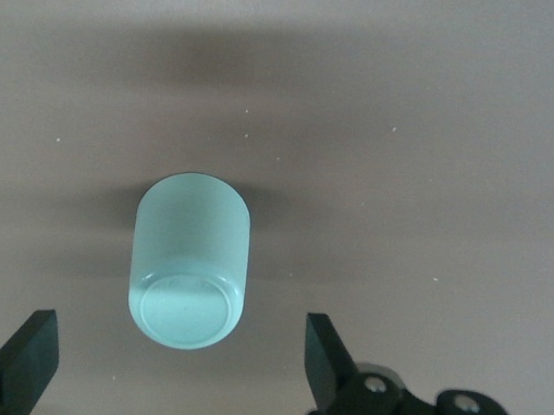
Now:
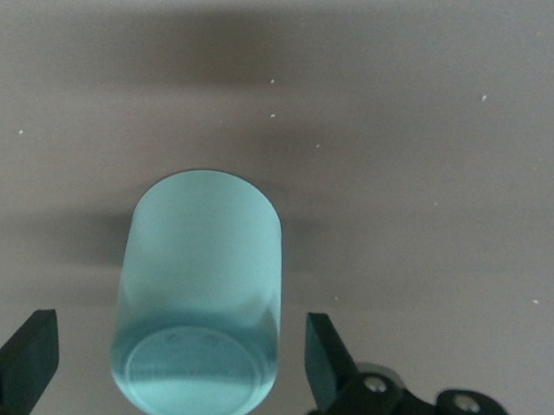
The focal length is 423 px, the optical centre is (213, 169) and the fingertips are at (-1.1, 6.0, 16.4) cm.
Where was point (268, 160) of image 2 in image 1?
[243, 168]
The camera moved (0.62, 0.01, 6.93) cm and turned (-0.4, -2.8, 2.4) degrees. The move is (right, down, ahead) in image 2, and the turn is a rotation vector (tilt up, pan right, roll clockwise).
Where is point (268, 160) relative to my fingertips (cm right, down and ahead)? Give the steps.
Match in image 1: (243, 168)
Lens distortion: small
Without the rotation = (243, 168) rotated by (0.4, 2.8, -2.4) degrees = (264, 163)
Shift in x = 264 − 268 = -4 px, too small to triangulate
Estimated depth ≈ 19.4 cm
Right of the camera = (x − centre x) × depth / focal length = (268 − 213) × 19.4 / 423 = 2.5 cm
Down from the camera = (y − centre y) × depth / focal length = (160 − 169) × 19.4 / 423 = -0.4 cm
Offset = (right, down, depth) − fingertips = (2.5, -0.4, 19.4) − (-1.1, 6.0, 16.4) = (3.6, -6.4, 3.0) cm
Would the fingertips close on that exact spot? no
